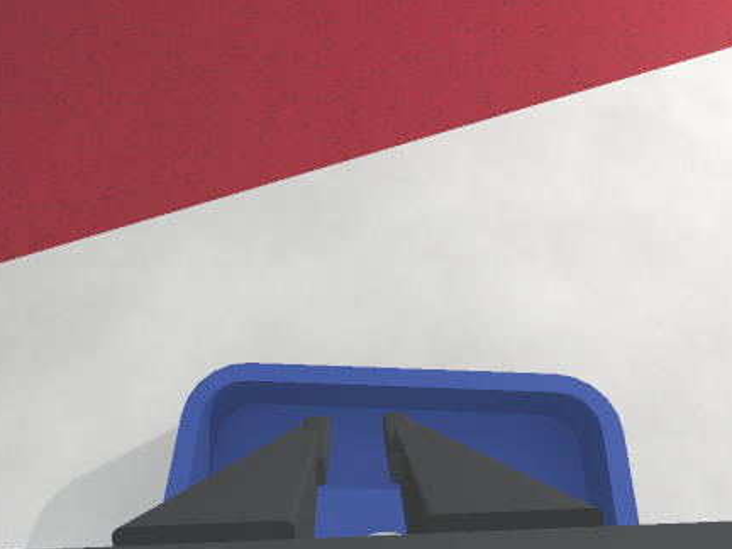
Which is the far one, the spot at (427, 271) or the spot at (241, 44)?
Of the spot at (427, 271) and the spot at (241, 44), the more distant from the viewpoint is the spot at (241, 44).
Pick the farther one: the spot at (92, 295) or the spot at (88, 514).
Out of the spot at (92, 295) and the spot at (88, 514), the one further from the camera is the spot at (92, 295).
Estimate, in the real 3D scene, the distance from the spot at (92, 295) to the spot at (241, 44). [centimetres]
A straight line from the spot at (92, 295) to the spot at (241, 44) would be 15.0 centimeters long.
